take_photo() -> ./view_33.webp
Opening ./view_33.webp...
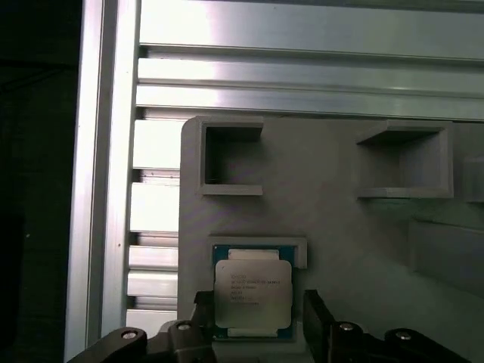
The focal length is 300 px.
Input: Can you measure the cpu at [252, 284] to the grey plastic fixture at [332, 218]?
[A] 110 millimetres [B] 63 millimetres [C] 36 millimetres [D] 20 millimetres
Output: B
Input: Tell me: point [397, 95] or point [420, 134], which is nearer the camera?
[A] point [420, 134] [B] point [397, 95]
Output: A
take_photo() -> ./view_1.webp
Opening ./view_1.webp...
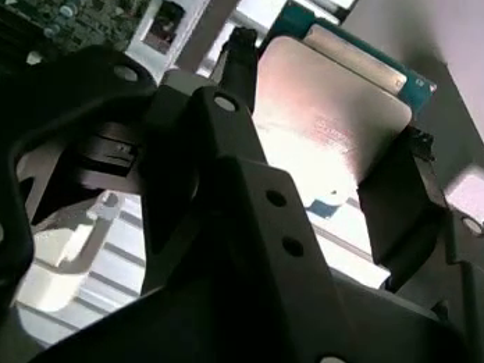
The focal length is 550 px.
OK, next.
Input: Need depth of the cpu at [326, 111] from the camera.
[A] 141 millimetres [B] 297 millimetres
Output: A
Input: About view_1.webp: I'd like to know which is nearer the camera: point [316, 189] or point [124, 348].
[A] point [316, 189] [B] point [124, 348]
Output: B
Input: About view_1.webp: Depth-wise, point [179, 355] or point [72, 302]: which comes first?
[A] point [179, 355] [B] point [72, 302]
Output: A
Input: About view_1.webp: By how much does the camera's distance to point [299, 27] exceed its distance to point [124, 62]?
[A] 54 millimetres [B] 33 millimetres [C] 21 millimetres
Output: C
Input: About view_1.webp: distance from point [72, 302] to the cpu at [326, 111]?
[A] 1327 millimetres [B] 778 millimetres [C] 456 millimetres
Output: C
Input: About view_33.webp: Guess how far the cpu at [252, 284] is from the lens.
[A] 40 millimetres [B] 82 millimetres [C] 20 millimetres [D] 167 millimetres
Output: D
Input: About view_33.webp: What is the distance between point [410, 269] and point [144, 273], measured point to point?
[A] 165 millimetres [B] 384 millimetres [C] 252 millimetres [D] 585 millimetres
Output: A
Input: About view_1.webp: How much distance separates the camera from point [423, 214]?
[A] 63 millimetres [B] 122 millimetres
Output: B
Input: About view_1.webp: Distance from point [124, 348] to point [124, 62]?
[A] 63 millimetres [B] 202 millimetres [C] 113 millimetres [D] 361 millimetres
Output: A
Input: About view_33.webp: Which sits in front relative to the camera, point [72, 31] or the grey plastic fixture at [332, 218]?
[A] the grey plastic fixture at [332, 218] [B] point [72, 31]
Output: A
